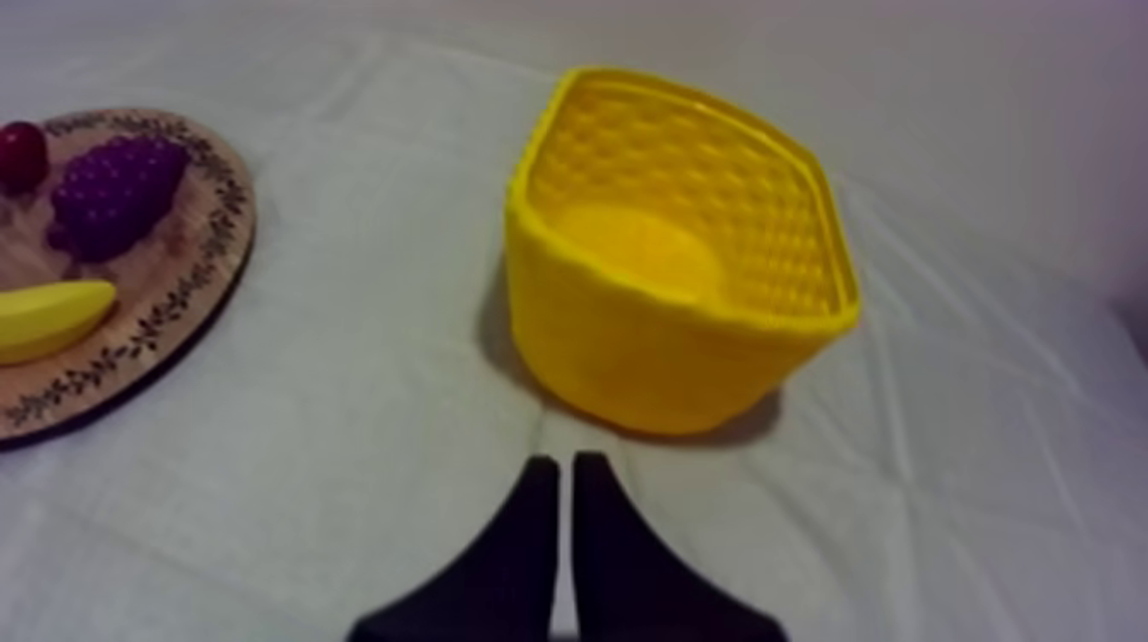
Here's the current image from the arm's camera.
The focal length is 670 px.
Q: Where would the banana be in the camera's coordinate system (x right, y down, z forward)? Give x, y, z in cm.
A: (-27.9, -0.5, 25.7)
